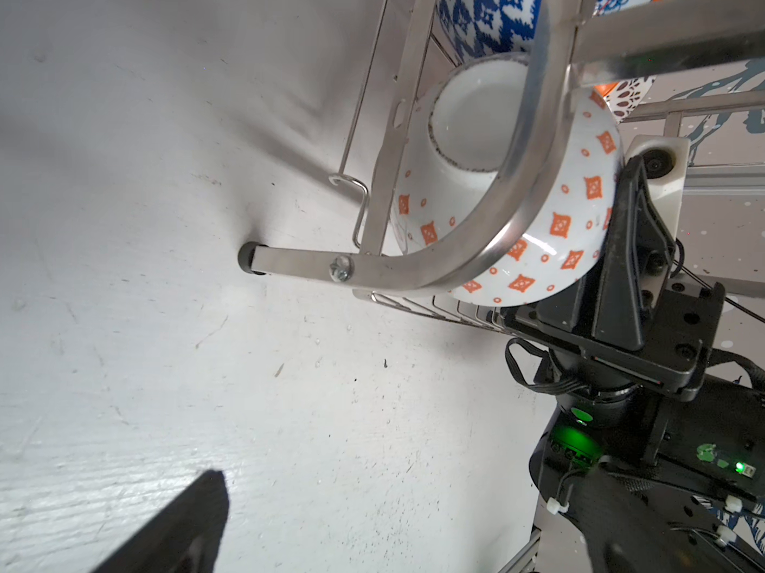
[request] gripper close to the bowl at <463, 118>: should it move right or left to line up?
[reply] right
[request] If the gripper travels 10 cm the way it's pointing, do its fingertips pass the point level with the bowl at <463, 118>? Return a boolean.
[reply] true
